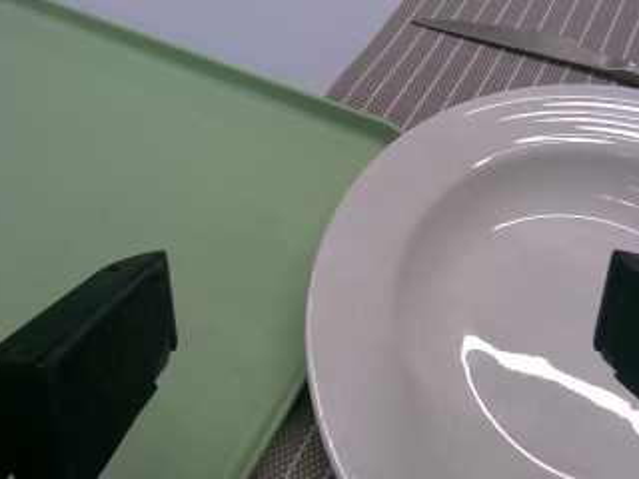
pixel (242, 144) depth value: 24.1 centimetres.
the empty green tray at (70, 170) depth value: 24.7 centimetres.
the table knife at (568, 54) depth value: 24.3 centimetres.
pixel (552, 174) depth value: 18.5 centimetres.
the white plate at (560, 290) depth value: 17.3 centimetres.
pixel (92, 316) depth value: 6.8 centimetres.
